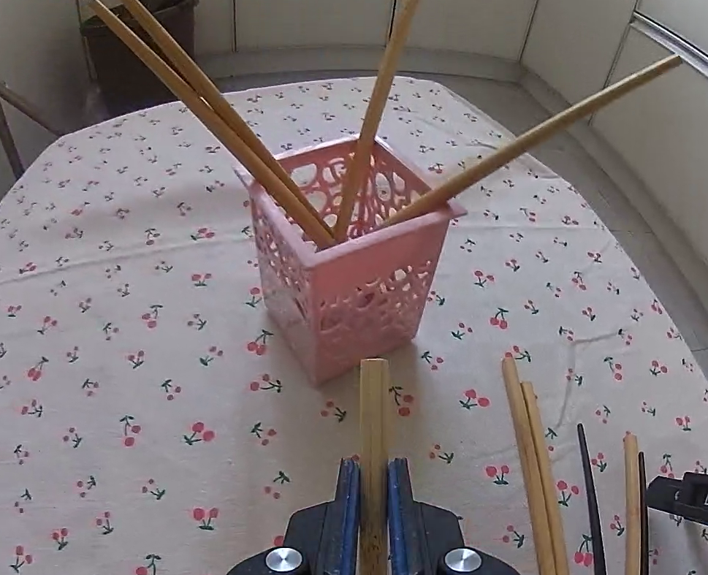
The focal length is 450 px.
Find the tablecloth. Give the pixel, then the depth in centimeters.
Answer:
(99, 294), 27.7 centimeters

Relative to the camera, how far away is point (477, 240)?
33.3 centimetres

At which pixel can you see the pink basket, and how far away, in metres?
[354,267], 0.179 metres

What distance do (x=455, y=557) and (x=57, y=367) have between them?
0.268 meters

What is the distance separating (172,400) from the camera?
23.1 centimetres

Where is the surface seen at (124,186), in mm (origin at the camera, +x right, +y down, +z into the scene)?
(-197, -94, 350)

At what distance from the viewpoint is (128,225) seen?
32.2 cm

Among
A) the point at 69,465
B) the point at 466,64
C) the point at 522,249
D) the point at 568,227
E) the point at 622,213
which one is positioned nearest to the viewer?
the point at 69,465

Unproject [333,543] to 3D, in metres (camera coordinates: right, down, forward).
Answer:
(-0.004, 0.048, 0.075)

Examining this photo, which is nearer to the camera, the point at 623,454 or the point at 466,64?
the point at 623,454

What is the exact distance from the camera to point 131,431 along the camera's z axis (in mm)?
216

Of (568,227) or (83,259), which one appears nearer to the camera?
(83,259)

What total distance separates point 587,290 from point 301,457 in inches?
9.50

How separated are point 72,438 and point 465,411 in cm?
22.5

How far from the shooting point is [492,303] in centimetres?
29.3

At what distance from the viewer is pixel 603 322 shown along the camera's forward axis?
11.45 inches

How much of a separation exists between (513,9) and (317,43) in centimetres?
55.5

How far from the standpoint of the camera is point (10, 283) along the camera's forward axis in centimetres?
28.2

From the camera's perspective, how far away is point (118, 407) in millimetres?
225
